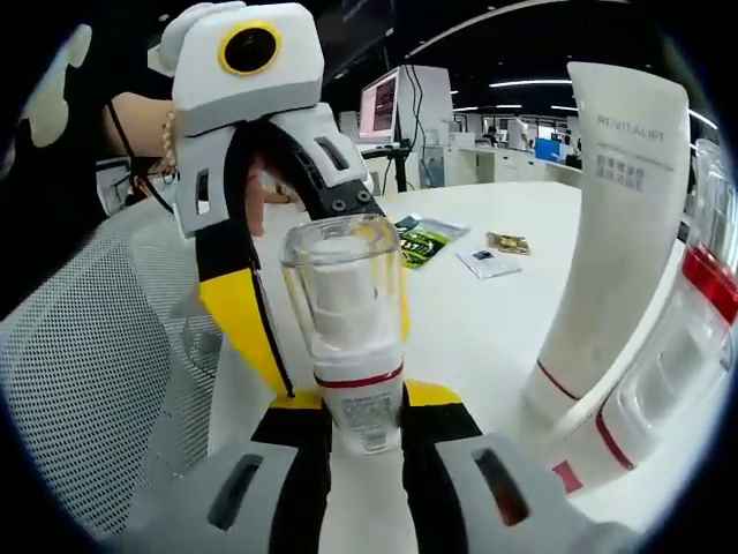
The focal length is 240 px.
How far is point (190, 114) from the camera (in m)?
0.070
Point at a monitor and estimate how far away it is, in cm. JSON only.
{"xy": [377, 118], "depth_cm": 67.2}
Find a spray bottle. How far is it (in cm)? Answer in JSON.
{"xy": [341, 262], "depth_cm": 5.9}
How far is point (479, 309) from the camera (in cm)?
20.4
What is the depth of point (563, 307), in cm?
9.2
